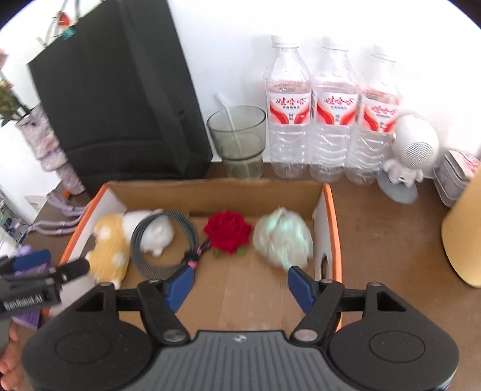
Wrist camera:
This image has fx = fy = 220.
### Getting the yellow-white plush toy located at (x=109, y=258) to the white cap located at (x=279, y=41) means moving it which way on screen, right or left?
right

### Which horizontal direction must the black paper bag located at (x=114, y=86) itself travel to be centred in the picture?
right

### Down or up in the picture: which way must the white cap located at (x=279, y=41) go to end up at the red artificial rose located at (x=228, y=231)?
down

